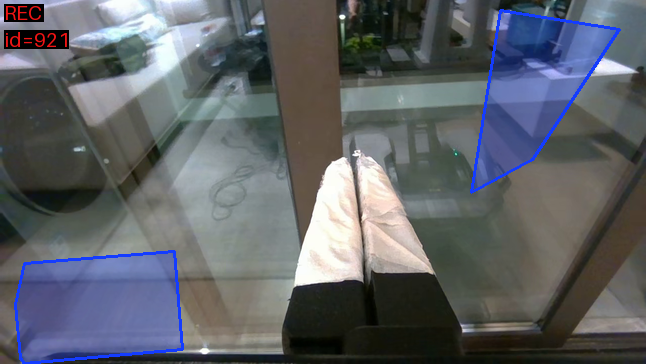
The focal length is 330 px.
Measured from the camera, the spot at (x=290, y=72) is 0.38 meters away.
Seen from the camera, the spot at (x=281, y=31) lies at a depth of 0.35 meters.
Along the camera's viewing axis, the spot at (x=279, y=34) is 0.35 meters out.
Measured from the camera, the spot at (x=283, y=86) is 0.39 meters away.
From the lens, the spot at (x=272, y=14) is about 0.34 meters away.
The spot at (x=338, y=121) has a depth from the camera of 0.42 meters.
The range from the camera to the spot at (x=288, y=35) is 0.35 meters.
